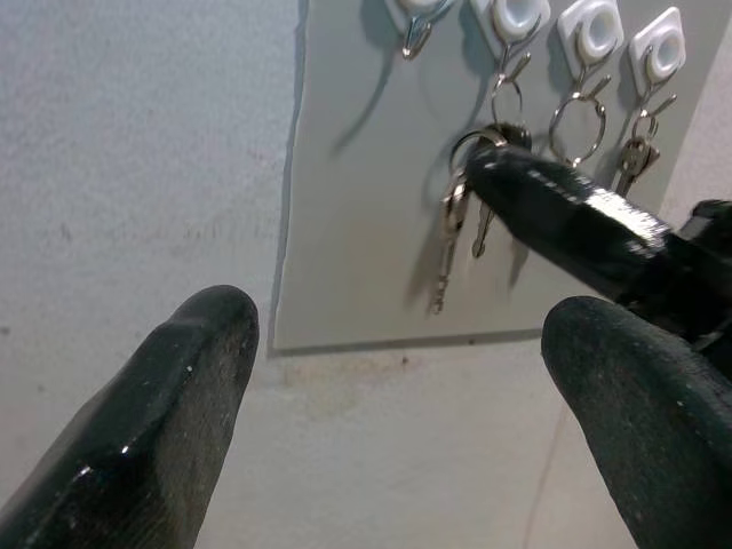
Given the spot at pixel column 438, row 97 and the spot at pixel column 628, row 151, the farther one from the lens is the spot at pixel column 628, row 151.
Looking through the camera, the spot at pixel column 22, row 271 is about two hundred six millimetres away.
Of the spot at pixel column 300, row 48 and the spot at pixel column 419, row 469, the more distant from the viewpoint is the spot at pixel column 419, row 469.
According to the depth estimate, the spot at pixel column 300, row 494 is three hundred twenty-two millimetres from the camera.
